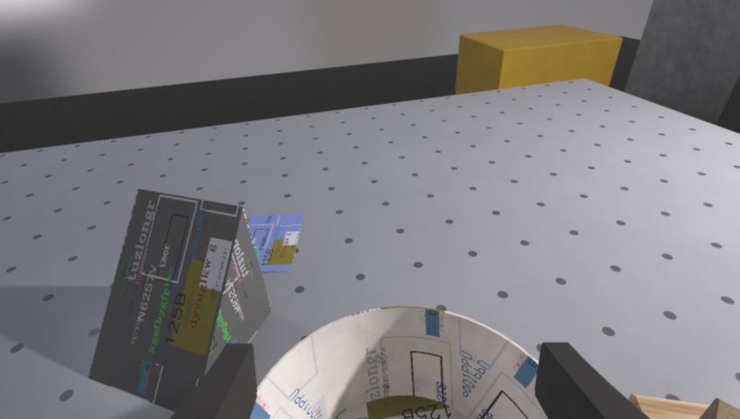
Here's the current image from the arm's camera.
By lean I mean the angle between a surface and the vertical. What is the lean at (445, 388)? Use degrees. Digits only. 16
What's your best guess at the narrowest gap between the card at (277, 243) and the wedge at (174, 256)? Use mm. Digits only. 24
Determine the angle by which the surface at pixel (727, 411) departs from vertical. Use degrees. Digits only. 90
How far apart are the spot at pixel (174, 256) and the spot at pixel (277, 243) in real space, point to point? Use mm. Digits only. 115
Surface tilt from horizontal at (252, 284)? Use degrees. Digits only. 90
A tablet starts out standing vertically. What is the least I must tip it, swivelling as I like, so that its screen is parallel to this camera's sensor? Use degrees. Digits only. 34
